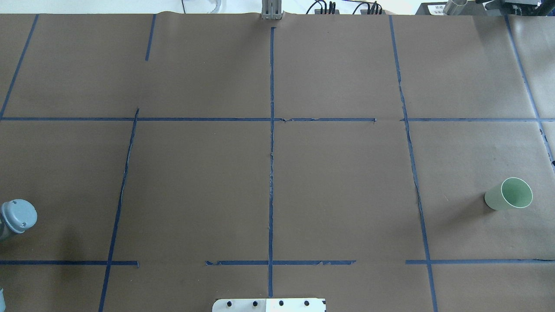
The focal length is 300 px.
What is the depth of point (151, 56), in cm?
97.2
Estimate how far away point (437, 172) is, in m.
0.843
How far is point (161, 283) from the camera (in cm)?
73.7
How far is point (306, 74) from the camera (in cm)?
95.2
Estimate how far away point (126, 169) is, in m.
0.837
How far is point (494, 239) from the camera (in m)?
0.785
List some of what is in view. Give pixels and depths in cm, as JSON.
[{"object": "aluminium frame post", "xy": [271, 9], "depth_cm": 99.2}, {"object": "small metal cup", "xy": [452, 8], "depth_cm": 107.7}]
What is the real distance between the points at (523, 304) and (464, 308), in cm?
14.8
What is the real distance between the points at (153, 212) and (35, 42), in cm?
72.5
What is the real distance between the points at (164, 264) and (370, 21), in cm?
98.4
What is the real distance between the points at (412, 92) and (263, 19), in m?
0.545
